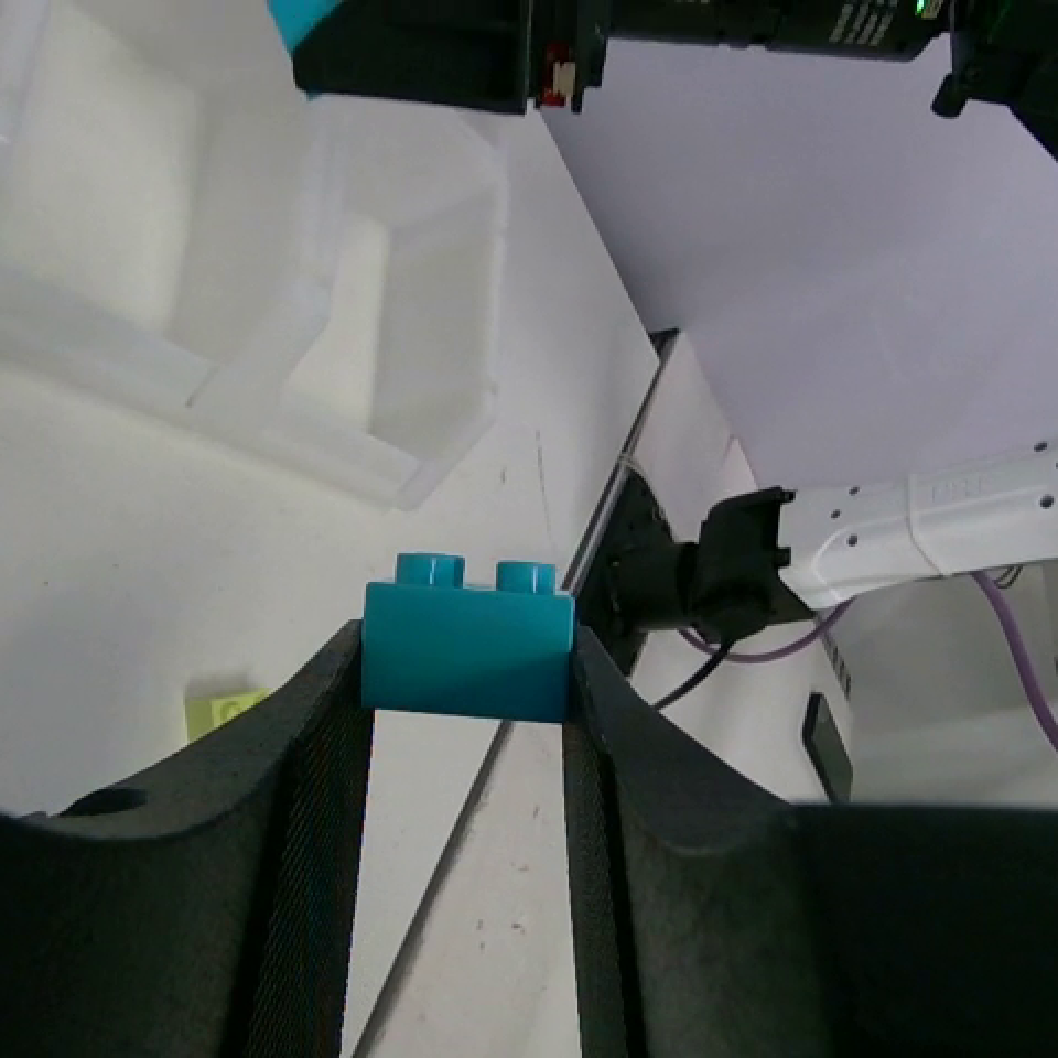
- From this photo, how wide is the cyan lego at <450, 649>? Write numbers in words.
- Two centimetres
- What is the real-world size of the cyan lego at <450, 649> at its longest? Write numbers in words.
- Three centimetres
